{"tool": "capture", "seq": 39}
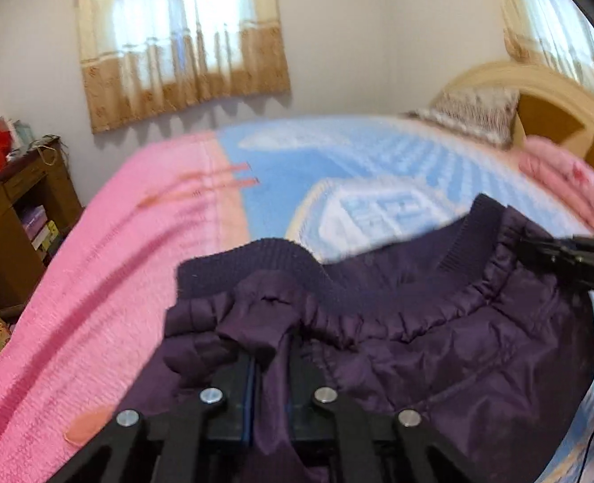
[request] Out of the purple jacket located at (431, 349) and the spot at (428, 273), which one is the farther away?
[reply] The spot at (428, 273) is farther.
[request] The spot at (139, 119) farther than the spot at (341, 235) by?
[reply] Looks like 1234 mm.
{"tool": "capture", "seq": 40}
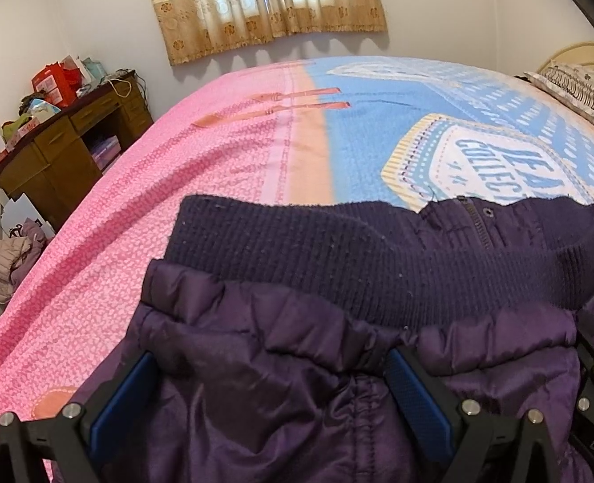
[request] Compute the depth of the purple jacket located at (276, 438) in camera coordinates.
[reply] Estimated at 82 mm.
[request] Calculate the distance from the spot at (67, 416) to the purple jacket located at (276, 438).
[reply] It's about 74 mm.
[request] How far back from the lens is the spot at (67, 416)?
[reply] It's roughly 46 mm from the lens.
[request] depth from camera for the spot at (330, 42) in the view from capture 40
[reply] 1506 mm from the camera.
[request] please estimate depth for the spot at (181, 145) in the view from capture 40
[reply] Looks like 371 mm.
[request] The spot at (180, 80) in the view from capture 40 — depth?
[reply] The depth is 1655 mm.
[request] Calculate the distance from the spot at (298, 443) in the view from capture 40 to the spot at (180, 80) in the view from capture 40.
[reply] It comes to 2207 mm.
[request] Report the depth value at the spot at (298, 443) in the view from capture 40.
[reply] It's about 81 mm away.
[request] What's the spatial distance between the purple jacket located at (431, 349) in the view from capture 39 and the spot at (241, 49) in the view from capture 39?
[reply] Straight line: 2077 mm.
